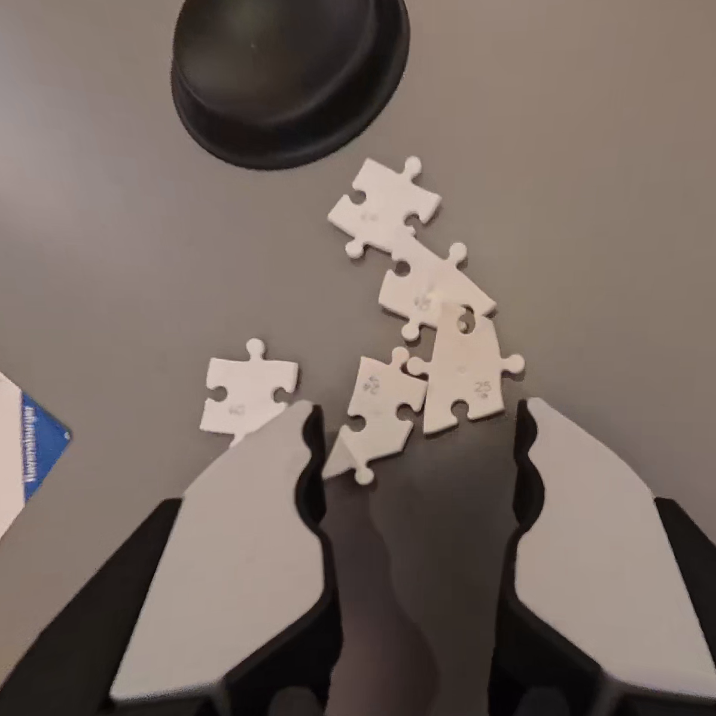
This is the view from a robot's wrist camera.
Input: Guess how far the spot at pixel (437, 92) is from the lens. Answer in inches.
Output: 7.2 inches from the camera.
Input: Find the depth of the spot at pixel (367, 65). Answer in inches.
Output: Roughly 7.1 inches from the viewpoint.
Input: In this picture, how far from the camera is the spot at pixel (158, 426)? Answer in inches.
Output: 6.9 inches from the camera.
